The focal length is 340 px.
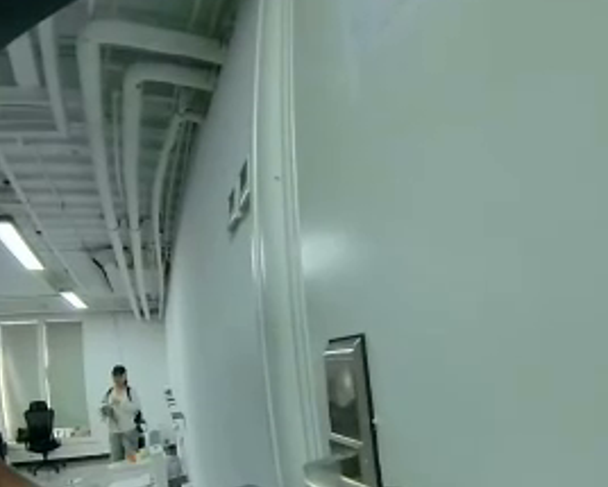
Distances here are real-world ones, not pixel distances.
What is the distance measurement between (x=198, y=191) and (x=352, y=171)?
4.147ft

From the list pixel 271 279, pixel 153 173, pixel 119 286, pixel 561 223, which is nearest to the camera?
pixel 561 223

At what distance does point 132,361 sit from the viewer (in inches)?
150.62

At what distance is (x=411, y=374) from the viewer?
238 mm

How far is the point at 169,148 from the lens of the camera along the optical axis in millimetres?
1685

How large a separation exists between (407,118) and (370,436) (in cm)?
27.7

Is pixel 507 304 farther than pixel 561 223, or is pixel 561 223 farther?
pixel 507 304

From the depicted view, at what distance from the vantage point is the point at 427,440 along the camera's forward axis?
21.2 cm

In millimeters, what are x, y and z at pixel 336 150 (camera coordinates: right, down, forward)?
(34, -102, 380)

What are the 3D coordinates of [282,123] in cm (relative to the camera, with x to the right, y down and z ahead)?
(-3.5, -18.3, 53.5)

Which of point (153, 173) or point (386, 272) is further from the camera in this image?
point (153, 173)

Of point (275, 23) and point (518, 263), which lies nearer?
point (518, 263)

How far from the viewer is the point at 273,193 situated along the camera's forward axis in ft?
1.699

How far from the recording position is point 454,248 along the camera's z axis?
0.697 ft

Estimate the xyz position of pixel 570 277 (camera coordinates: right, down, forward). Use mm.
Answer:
(129, 11, 136)

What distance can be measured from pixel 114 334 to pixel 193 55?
3.664 metres

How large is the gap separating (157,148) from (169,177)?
24.7cm

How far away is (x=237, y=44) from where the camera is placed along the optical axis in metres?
1.074

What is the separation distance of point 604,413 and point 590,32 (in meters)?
0.196

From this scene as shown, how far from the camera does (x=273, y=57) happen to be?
59.8 centimetres

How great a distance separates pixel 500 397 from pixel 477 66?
216mm

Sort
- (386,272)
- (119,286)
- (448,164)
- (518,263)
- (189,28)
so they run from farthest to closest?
(119,286)
(189,28)
(386,272)
(448,164)
(518,263)

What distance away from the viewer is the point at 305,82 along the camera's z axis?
487 mm
